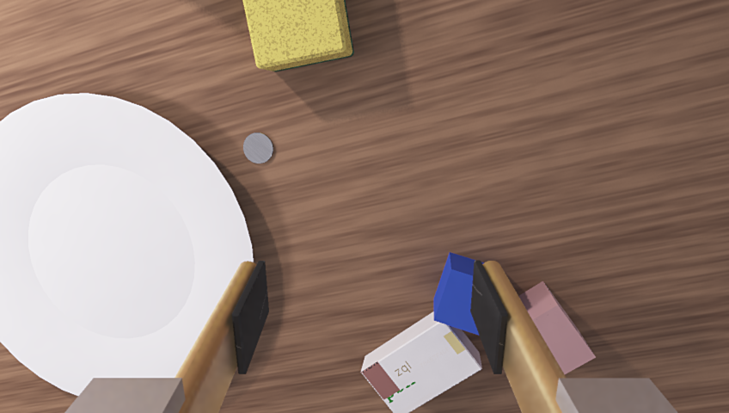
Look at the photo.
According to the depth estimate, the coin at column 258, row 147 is 13.9 in from the camera.
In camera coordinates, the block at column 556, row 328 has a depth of 12.1 in.
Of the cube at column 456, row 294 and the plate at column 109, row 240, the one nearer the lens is the cube.
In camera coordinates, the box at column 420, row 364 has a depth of 13.6 in.
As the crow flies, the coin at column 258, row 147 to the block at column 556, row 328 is 9.5 in.
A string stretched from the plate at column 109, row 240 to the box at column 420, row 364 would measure 10.4 in.
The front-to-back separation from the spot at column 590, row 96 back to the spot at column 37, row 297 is 3.4 in.
